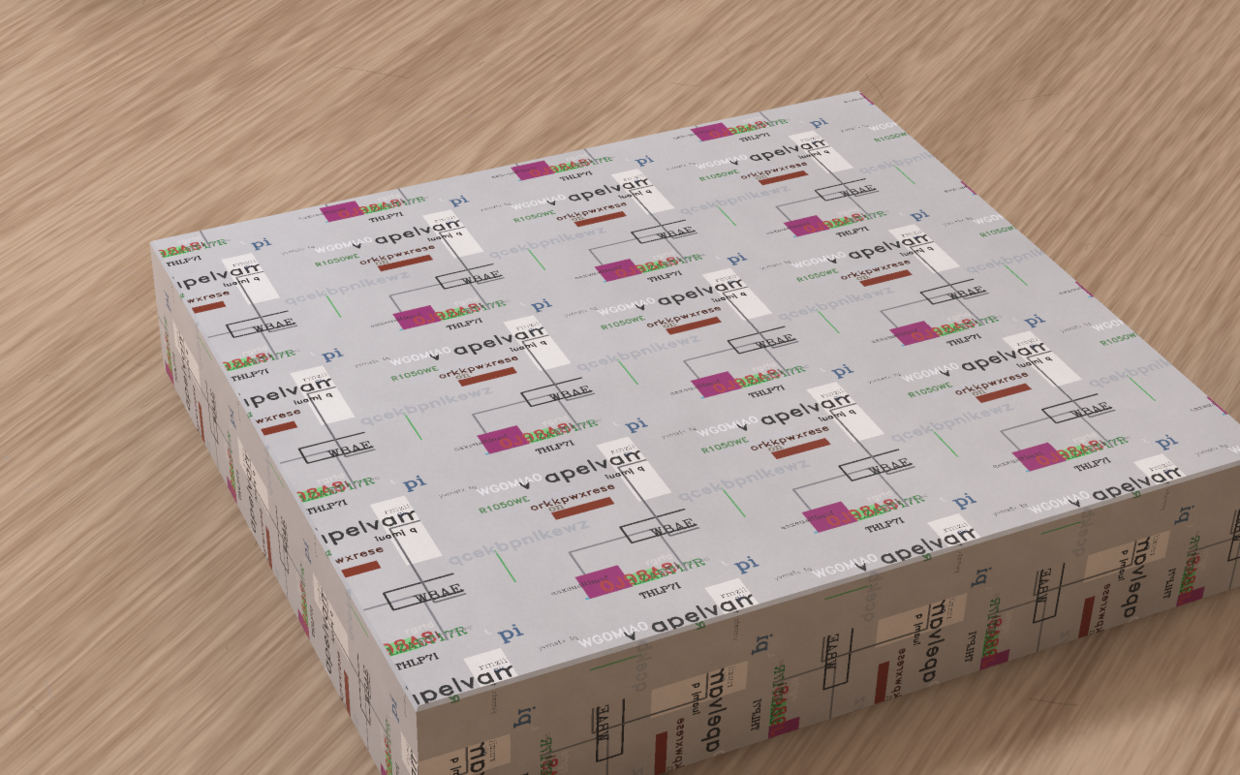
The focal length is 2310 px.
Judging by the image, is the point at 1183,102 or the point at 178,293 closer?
the point at 178,293

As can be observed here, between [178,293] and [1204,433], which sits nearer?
[1204,433]

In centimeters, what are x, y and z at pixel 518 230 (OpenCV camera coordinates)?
(-2.7, -4.3, 62.7)

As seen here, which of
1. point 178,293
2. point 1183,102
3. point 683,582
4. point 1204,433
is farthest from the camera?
point 1183,102

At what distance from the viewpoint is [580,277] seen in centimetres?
60.8

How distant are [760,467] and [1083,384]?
0.294 ft

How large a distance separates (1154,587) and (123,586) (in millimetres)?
252

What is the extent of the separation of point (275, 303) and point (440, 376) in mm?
54

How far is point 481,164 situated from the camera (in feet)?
2.427

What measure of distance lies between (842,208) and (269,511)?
7.29 inches

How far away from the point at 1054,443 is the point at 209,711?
0.686 ft

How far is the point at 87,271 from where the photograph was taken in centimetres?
68.3

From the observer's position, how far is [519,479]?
1.761 feet

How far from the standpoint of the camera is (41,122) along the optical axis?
0.755m

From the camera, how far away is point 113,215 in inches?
27.92

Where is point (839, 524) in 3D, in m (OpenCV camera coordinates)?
(0.050, 0.031, 0.526)

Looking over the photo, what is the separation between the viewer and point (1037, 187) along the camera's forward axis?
28.95 inches

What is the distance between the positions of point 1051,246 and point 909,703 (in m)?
0.214

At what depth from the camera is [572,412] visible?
55.9 cm

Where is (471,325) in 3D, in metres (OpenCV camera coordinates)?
(-0.038, -0.016, 0.589)

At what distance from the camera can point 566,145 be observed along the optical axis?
2.462ft

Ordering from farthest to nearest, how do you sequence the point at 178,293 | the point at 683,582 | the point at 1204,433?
the point at 178,293
the point at 1204,433
the point at 683,582

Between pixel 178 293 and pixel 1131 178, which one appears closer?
pixel 178 293
